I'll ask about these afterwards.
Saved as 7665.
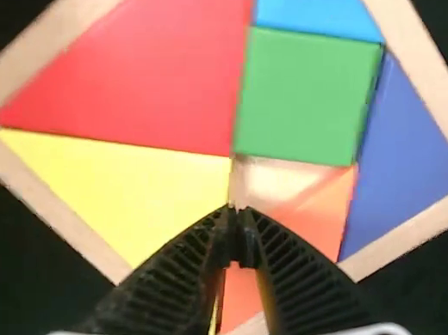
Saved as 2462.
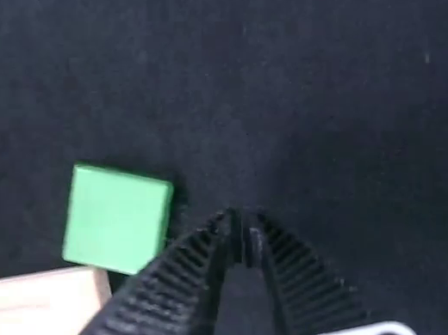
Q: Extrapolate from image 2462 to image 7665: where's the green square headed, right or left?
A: Right.
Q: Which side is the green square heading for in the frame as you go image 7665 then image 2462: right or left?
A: Left.
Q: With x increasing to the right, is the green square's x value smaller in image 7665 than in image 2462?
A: No.
